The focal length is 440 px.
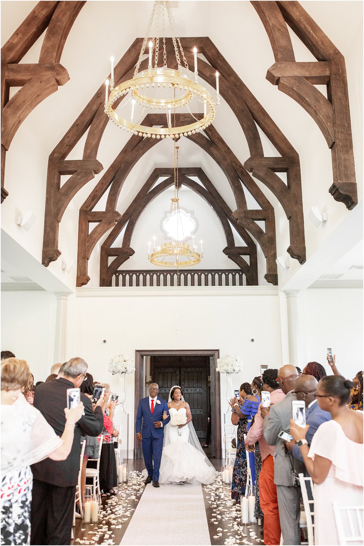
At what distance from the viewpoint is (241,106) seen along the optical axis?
26.6 ft

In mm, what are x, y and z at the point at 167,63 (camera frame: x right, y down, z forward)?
(-272, -3932, 8258)

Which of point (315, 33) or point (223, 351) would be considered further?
point (223, 351)

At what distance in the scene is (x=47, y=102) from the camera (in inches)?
281

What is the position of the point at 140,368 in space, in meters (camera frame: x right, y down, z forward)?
(-0.96, 2.23, 10.34)

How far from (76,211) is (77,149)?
1754 mm

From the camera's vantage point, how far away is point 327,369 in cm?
1012

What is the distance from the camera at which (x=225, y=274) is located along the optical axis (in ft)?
37.8

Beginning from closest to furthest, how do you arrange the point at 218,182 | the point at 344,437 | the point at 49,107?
1. the point at 344,437
2. the point at 49,107
3. the point at 218,182

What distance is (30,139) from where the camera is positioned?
23.4ft

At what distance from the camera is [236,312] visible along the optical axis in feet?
34.3

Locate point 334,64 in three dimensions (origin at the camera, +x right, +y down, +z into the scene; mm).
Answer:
(1942, -2653, 5598)

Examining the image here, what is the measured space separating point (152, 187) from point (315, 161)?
6.45 meters

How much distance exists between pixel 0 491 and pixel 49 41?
5.31 metres

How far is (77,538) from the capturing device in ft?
15.2

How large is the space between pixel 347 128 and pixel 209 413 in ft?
31.2

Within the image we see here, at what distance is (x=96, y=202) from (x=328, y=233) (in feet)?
19.0

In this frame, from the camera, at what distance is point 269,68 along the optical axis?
543 cm

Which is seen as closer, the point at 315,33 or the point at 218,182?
the point at 315,33

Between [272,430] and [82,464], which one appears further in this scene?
[82,464]

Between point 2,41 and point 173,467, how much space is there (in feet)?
21.7

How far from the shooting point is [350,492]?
8.36 ft

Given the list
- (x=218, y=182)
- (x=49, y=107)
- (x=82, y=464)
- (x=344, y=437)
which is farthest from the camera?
(x=218, y=182)
